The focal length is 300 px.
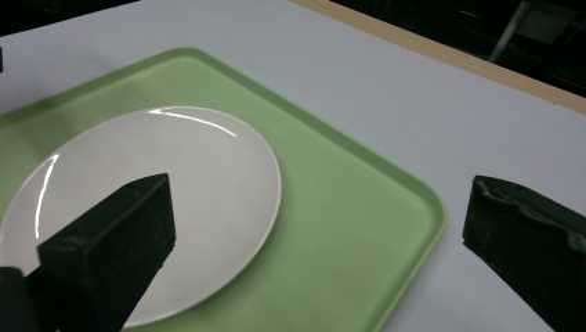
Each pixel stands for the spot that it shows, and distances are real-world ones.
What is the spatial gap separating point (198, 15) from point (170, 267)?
1.406 ft

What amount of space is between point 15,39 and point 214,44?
0.915 ft

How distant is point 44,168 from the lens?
249 mm

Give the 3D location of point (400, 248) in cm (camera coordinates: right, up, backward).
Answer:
(8.1, -6.2, -22.6)

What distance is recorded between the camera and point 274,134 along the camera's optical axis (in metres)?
0.30

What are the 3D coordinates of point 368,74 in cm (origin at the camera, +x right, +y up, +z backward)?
(9.9, 11.9, -39.0)

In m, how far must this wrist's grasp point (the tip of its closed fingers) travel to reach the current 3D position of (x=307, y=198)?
0.14

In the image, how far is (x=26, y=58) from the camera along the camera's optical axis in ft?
1.28

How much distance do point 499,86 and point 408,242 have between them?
0.913ft

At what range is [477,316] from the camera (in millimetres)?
196

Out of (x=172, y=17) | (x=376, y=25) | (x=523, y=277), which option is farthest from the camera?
(x=376, y=25)

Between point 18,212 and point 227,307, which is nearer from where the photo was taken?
point 227,307

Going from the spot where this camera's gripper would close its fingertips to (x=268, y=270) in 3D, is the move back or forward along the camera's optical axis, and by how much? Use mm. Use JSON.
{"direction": "forward", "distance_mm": 100}

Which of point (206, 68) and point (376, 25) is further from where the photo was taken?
point (376, 25)

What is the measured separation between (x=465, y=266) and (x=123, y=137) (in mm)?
320

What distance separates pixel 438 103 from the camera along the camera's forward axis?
353 millimetres

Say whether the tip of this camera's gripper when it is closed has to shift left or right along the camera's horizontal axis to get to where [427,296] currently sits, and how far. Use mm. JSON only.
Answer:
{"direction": "right", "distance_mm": 84}

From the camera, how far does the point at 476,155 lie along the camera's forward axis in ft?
0.98

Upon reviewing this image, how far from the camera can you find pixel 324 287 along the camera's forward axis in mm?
205

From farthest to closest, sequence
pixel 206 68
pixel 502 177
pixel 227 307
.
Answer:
pixel 206 68 → pixel 502 177 → pixel 227 307

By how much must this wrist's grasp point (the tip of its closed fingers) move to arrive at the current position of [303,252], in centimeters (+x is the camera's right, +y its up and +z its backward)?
(-0.1, -5.7, -10.9)

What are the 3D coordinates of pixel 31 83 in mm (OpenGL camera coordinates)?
(-311, 97, -355)

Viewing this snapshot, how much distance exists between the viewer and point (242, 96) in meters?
0.34

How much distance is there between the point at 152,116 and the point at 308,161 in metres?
0.17

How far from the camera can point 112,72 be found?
0.35 meters

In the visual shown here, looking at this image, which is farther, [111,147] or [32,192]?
[111,147]

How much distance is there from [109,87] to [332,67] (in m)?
0.27
